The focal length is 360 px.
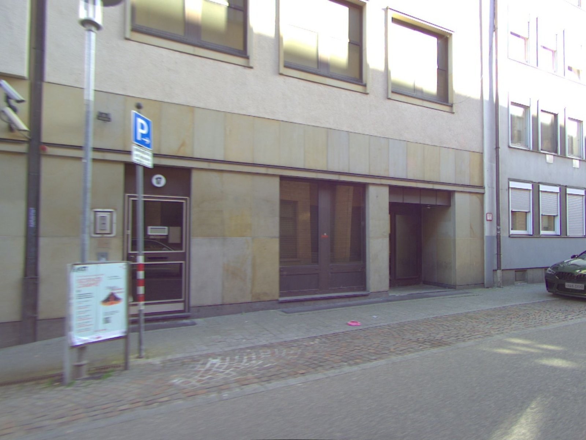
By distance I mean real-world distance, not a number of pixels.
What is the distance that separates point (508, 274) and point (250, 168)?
29.3 feet

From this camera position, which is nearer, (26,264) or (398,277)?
(26,264)

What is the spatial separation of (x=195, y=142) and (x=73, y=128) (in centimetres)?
201

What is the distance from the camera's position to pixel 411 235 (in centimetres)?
1151

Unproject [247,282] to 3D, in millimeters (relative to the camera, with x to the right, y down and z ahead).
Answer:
(-936, 1233, 7353)

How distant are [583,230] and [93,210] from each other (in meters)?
15.8

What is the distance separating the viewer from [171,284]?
27.9ft

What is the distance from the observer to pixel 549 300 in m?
8.65

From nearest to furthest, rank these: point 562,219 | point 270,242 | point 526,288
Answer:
1. point 270,242
2. point 526,288
3. point 562,219

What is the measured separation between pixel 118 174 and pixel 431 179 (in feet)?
25.1

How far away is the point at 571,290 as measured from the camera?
8.86 metres

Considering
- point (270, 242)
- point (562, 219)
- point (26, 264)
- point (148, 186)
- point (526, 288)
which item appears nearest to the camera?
point (26, 264)

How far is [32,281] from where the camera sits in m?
5.76

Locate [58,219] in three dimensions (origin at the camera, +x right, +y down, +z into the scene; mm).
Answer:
(-3854, -17, 5952)

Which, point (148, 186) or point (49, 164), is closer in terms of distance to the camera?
point (49, 164)

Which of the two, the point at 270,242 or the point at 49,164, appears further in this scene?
the point at 270,242

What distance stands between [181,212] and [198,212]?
1.05 feet

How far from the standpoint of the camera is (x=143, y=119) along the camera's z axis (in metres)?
5.09

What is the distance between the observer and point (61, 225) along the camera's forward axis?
5.94 m

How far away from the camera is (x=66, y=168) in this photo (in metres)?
5.98

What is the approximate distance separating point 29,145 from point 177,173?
92.5 inches

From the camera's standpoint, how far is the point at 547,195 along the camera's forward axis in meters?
12.3

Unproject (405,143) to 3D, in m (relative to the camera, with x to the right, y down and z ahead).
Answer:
(2.95, -1.92, 9.40)
